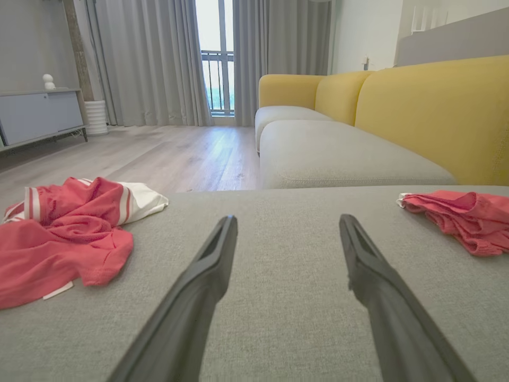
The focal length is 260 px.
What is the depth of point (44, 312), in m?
0.217
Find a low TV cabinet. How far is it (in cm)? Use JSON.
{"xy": [11, 116], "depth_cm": 168.3}
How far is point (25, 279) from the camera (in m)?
0.228
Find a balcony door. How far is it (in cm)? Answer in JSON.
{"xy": [218, 53], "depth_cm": 346.4}
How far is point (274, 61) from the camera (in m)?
3.436
